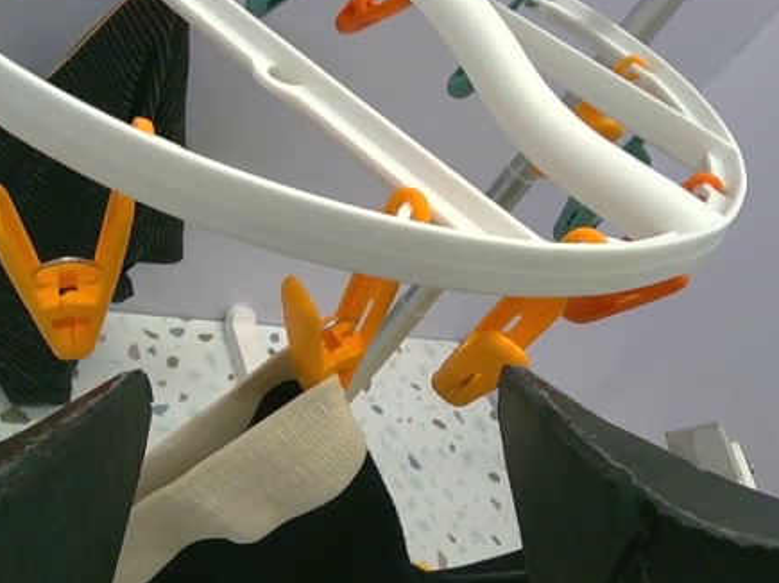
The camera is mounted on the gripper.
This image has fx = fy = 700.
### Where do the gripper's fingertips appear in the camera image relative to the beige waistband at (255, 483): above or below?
above

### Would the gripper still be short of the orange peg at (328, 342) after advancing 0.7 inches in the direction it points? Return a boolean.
true

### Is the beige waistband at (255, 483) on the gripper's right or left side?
left

